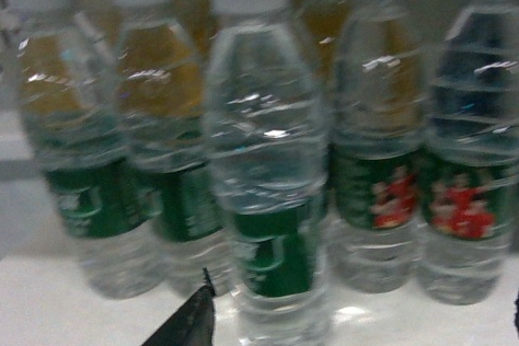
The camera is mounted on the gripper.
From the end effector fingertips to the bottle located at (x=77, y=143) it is 9.4 inches.
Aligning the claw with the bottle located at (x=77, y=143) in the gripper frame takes 6.4 inches left and 1.4 inches down.
